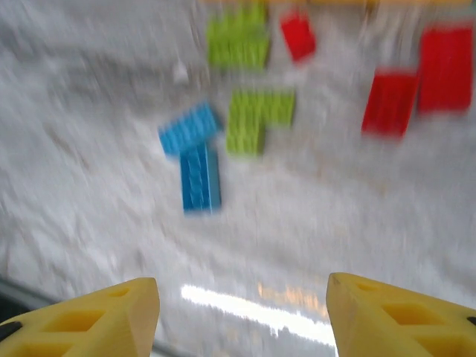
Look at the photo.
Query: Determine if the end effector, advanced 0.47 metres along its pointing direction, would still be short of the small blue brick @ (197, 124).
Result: no
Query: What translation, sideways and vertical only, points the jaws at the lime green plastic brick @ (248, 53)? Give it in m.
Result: right: 0.009 metres and up: 0.062 metres
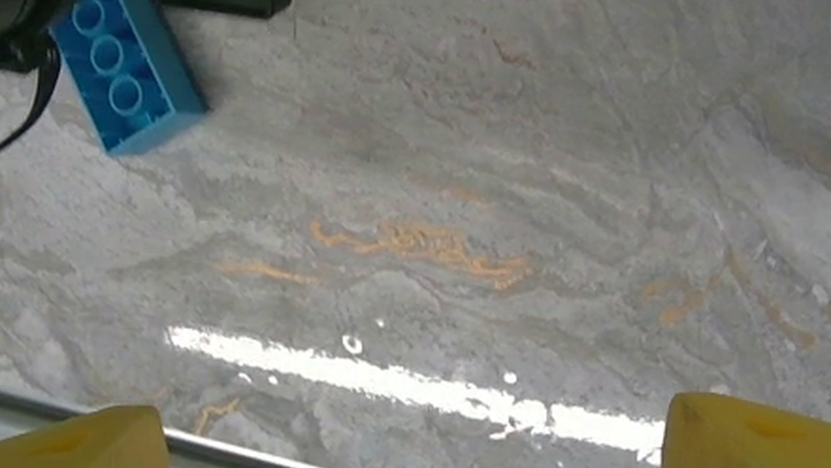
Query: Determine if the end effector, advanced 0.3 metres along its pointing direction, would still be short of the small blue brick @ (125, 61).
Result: no
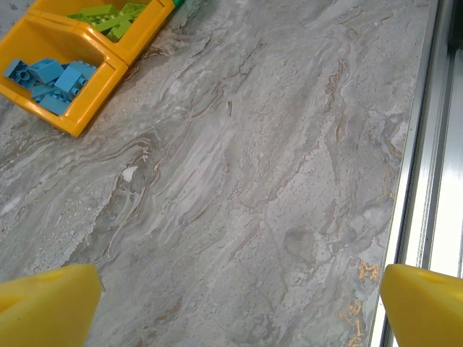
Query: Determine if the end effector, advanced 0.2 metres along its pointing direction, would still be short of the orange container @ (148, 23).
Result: yes
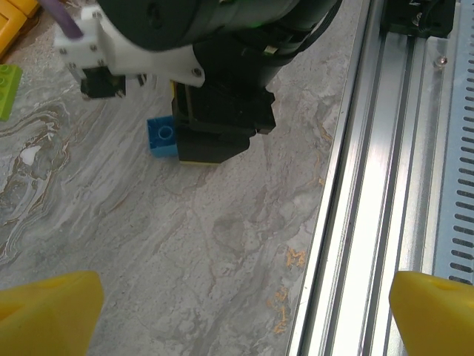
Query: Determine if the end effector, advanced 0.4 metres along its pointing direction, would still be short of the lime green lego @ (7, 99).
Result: no
